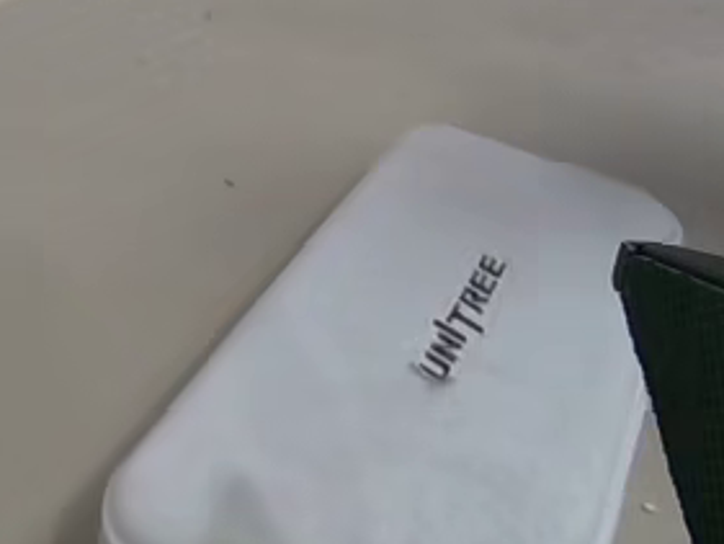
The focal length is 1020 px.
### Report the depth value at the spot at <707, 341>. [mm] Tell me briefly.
In camera coordinates, the spot at <707, 341> has a depth of 93 millimeters.

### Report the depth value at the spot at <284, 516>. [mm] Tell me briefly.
In camera coordinates, the spot at <284, 516> has a depth of 177 millimeters.

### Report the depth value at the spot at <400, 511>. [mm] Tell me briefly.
In camera coordinates, the spot at <400, 511> has a depth of 183 millimeters.

